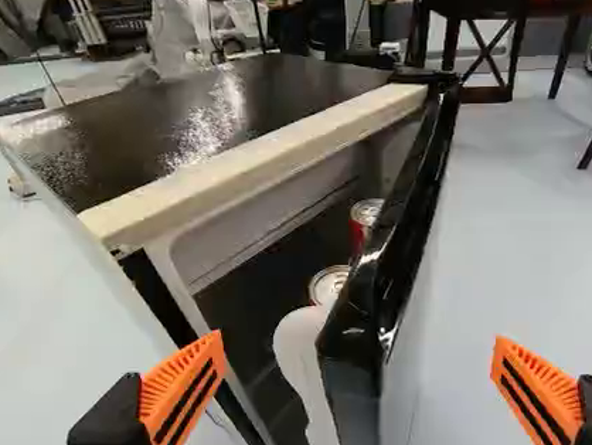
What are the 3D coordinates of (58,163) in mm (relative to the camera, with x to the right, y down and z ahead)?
(-227, -54, 388)

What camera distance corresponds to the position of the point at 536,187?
161.4cm

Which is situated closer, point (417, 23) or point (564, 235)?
point (564, 235)

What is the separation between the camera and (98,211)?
0.968 ft

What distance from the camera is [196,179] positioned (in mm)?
318

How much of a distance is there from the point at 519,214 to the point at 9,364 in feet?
6.816

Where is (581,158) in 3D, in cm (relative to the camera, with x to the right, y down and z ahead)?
(169.1, -40.2, 179.3)

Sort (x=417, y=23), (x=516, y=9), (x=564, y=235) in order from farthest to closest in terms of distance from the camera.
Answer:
(x=417, y=23)
(x=516, y=9)
(x=564, y=235)

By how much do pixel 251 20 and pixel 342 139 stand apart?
2.395 metres

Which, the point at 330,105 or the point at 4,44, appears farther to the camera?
the point at 4,44

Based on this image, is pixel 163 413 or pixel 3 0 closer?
pixel 163 413

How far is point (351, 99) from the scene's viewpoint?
1.469 feet

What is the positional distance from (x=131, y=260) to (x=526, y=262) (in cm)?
138.3

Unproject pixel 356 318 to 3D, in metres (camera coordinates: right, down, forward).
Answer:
(0.031, 0.050, 0.171)

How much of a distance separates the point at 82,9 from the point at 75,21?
191 millimetres

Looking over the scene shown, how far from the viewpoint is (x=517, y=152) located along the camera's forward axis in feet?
6.378

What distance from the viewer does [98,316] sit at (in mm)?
1378

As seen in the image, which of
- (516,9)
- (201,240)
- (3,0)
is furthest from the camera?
(3,0)

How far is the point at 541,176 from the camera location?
169.5 cm

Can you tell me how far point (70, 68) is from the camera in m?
5.313

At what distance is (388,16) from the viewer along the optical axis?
2931 millimetres

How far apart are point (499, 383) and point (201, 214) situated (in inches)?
9.94

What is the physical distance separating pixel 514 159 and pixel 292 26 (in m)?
1.850
